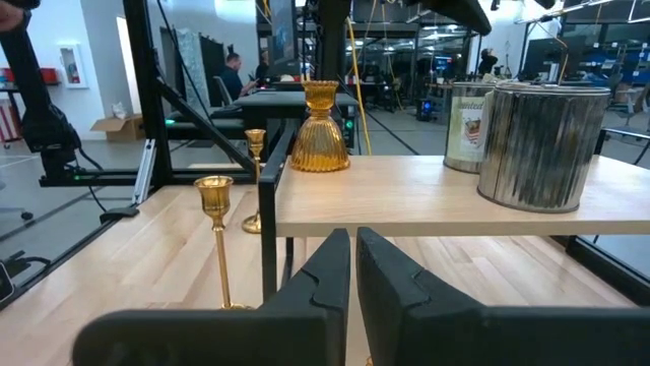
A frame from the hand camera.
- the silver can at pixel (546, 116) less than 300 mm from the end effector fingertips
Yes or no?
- Yes
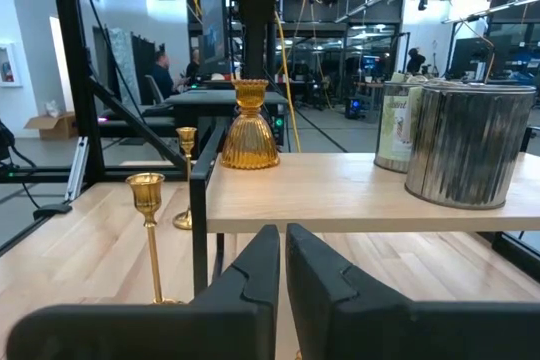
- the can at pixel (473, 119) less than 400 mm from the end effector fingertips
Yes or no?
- Yes
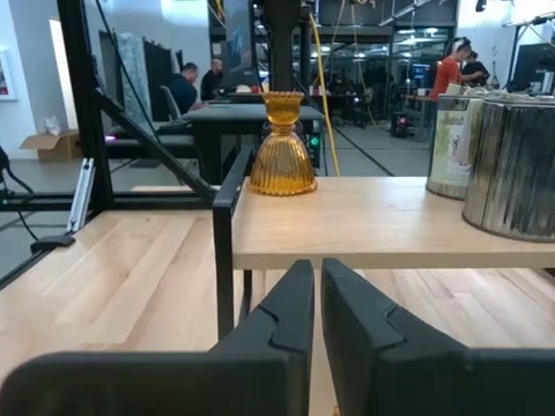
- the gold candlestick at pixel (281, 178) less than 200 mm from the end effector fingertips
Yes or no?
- No
